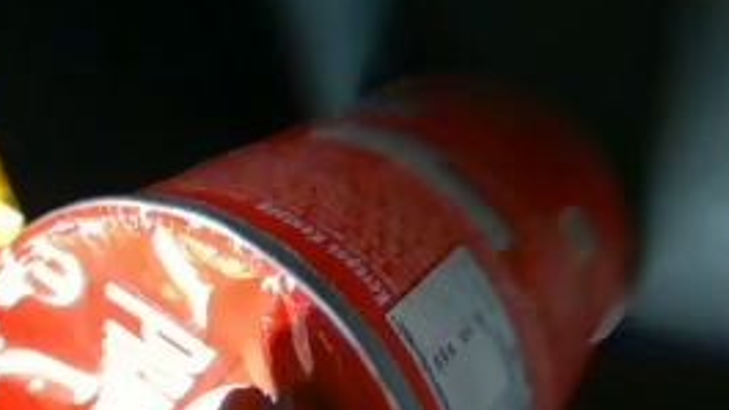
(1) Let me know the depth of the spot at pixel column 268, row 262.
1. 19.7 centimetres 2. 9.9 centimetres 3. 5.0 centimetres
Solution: 2. 9.9 centimetres
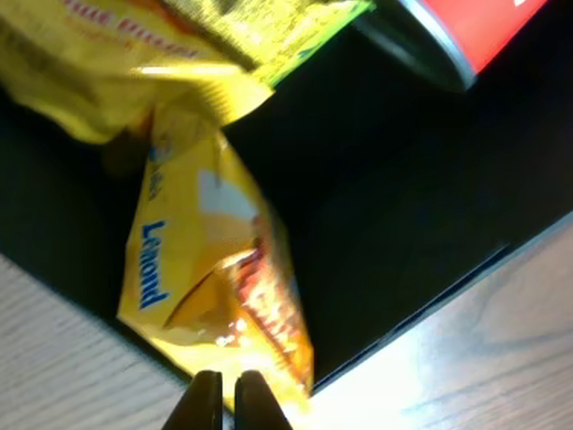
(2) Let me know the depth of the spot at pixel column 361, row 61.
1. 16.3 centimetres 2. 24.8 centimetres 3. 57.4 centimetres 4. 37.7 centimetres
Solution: 1. 16.3 centimetres
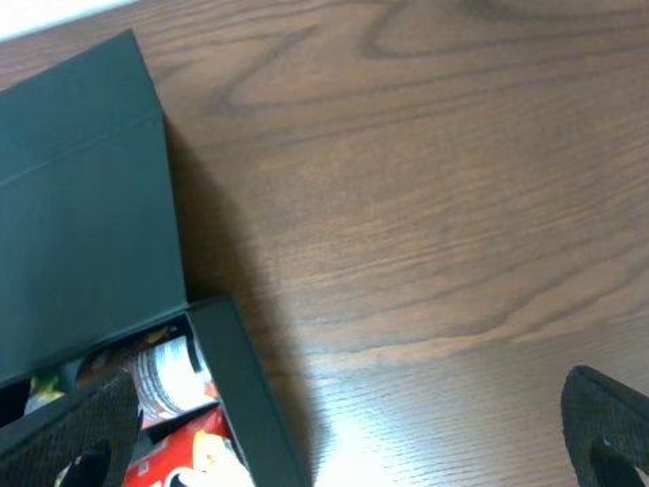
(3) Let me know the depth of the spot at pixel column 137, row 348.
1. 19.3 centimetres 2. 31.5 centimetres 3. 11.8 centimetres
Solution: 2. 31.5 centimetres
